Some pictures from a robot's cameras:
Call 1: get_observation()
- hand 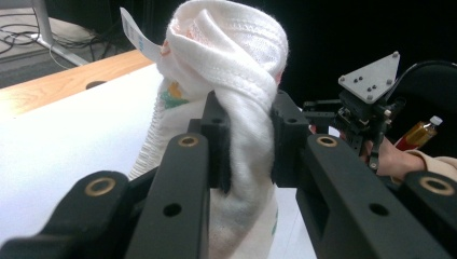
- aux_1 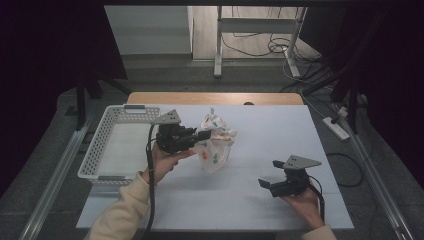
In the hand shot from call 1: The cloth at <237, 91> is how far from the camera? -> 9.4 centimeters.
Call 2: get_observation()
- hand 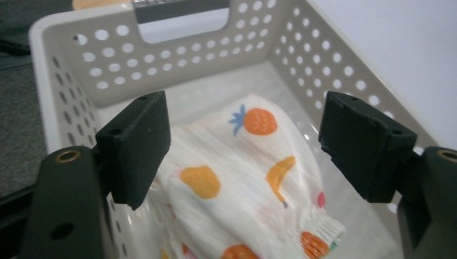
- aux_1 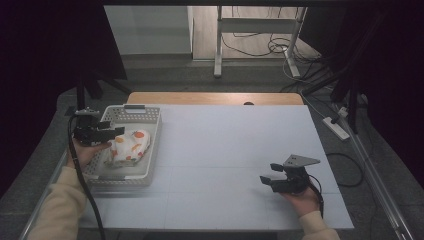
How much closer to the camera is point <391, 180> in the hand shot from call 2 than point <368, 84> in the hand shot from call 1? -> 20.0 centimeters.
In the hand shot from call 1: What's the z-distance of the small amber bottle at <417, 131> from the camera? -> 89.1 centimeters.
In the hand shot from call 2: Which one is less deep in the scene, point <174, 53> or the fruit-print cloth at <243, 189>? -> The fruit-print cloth at <243, 189>.
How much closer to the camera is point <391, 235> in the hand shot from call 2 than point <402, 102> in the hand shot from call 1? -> 8.9 centimeters.
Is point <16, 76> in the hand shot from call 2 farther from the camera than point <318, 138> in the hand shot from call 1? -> Yes.
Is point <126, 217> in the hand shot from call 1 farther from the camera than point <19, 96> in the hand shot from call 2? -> No.
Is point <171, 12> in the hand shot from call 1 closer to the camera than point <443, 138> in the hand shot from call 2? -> No.
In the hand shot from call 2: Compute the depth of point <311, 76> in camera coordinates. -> 21.9 centimeters.
